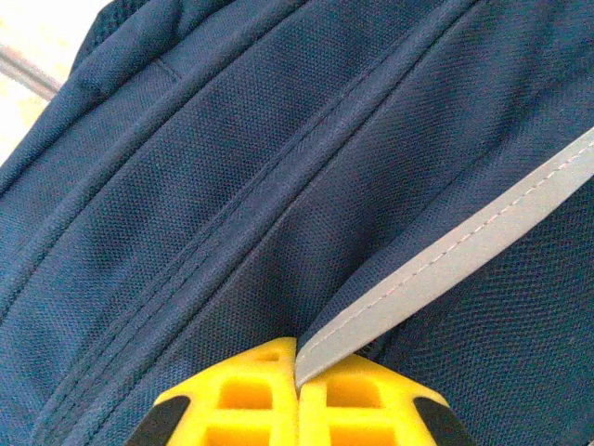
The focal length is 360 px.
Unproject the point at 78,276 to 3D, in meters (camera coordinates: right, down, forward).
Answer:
(-0.062, 0.016, 0.101)

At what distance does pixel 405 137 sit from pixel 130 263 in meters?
0.083

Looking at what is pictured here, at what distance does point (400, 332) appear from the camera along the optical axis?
0.305ft

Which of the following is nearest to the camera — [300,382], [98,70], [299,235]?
[300,382]

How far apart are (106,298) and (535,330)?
115 mm

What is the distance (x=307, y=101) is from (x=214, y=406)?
0.079 metres

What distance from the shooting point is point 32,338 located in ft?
0.335

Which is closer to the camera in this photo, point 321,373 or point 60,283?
point 321,373

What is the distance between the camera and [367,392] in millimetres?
71

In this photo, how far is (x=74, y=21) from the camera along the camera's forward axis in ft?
1.657

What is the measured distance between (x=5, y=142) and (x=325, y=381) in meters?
0.783

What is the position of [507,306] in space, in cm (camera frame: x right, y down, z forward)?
(5.3, 2.2, 9.3)

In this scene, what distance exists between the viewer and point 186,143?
10.3cm

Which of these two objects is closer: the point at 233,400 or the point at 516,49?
the point at 233,400

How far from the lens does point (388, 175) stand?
3.74 inches

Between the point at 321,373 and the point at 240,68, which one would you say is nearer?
the point at 321,373

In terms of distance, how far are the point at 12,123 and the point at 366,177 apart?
2.538 ft

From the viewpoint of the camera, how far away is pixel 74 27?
20.28 inches

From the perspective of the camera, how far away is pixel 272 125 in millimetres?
103

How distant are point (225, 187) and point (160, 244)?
0.024 m

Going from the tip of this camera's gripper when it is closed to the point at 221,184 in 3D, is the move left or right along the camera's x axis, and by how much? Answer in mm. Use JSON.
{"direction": "left", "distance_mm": 23}

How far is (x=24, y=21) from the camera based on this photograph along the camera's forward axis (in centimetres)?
53.2

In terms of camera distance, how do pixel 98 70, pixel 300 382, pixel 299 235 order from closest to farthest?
pixel 300 382 < pixel 299 235 < pixel 98 70

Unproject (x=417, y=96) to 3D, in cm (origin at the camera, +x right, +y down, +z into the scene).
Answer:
(3.0, -3.2, 9.4)

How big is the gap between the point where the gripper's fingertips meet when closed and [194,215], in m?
0.048

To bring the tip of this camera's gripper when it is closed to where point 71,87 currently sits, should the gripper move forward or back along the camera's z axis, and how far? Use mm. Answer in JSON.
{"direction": "forward", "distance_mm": 24}

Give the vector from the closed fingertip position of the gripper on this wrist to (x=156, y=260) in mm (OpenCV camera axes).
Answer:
(-40, -24, 7)
